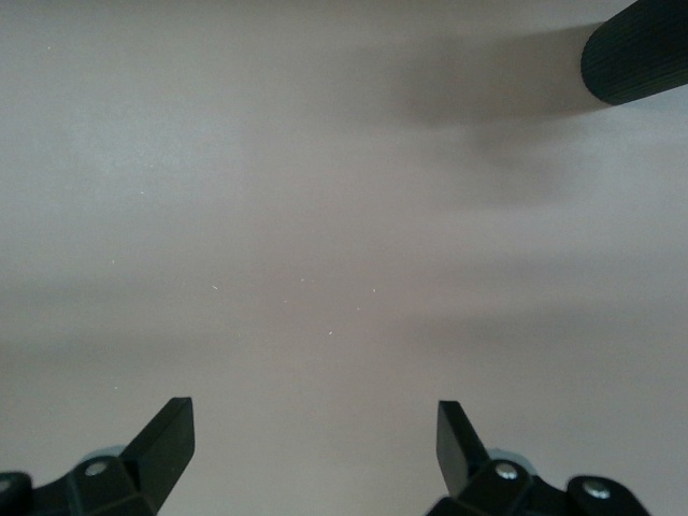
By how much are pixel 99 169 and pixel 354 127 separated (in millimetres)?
312

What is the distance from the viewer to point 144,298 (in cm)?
52.7

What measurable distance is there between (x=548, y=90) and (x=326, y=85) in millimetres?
264

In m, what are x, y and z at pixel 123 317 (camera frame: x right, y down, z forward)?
(-0.287, 0.074, 0.531)

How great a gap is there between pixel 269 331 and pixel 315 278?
0.302ft

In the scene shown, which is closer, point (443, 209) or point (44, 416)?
point (443, 209)

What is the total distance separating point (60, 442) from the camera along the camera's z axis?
22.03 inches

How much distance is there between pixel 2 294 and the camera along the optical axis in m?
0.524

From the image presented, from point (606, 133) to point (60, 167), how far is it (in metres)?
0.662

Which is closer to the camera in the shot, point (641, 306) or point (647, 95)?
point (647, 95)

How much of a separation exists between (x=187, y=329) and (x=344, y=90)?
355mm

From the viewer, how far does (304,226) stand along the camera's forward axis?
513 mm

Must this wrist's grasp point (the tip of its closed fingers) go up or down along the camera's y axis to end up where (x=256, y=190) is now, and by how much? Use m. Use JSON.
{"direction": "up", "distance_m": 0.143}

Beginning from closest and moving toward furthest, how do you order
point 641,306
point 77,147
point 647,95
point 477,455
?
point 477,455 < point 647,95 < point 77,147 < point 641,306

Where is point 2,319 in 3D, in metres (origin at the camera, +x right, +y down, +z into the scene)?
(-0.442, 0.077, 0.530)

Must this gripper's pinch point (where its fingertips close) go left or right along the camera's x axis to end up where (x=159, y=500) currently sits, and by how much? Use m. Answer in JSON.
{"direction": "left", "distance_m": 0.044}

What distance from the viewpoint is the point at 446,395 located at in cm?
55.3

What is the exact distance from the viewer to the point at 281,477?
1.878 ft

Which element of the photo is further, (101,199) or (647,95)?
(101,199)

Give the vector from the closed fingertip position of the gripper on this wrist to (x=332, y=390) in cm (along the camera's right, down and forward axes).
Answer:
(-0.8, 11.4, 38.7)

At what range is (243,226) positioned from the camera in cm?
51.3

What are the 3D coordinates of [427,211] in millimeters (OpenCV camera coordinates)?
(99, -60, 512)

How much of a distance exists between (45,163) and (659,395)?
0.843m

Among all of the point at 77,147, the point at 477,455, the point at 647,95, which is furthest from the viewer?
the point at 77,147

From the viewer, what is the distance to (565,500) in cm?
9.9

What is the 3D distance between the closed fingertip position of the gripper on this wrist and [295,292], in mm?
368

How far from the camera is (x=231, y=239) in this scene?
515 mm
